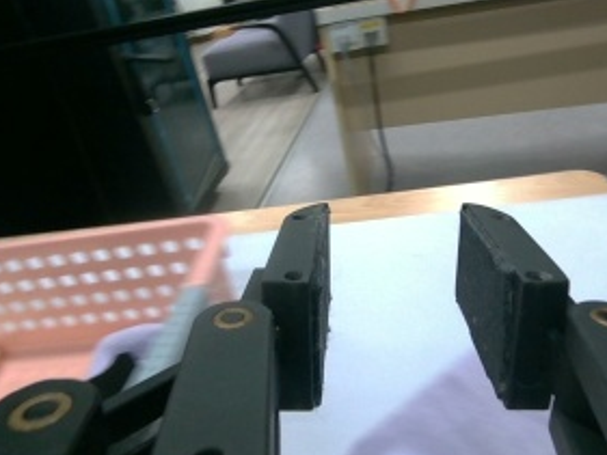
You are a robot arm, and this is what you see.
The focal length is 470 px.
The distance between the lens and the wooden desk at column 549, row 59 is 129 cm.
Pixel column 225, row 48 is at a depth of 305 cm.
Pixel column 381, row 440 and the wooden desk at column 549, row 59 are 140 cm apart.
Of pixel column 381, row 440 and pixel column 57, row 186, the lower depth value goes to pixel column 381, row 440.
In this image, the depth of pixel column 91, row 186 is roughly 139 cm.
